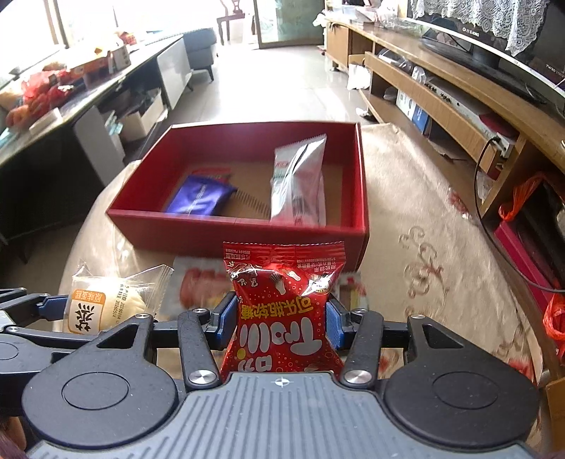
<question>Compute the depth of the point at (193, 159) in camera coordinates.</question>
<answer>about 38.9cm</answer>
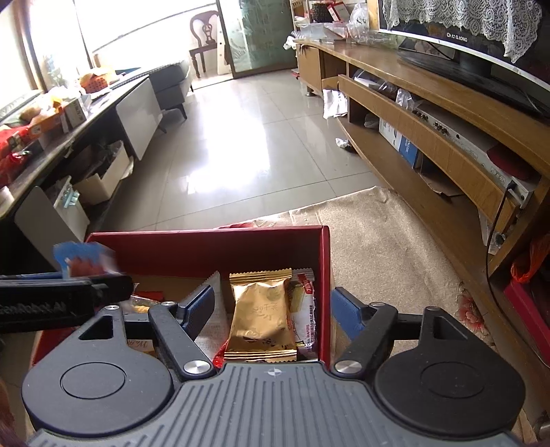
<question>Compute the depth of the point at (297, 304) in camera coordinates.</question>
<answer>about 18.4cm</answer>
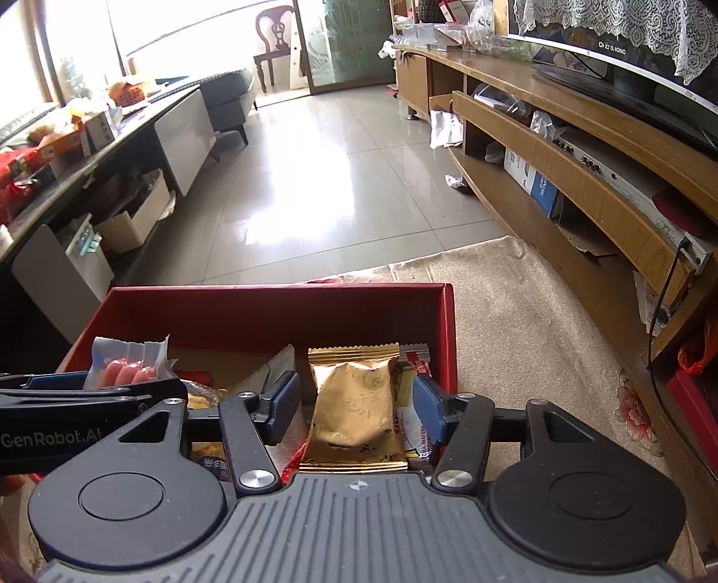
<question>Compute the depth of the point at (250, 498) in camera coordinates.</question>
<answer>about 5.0cm</answer>
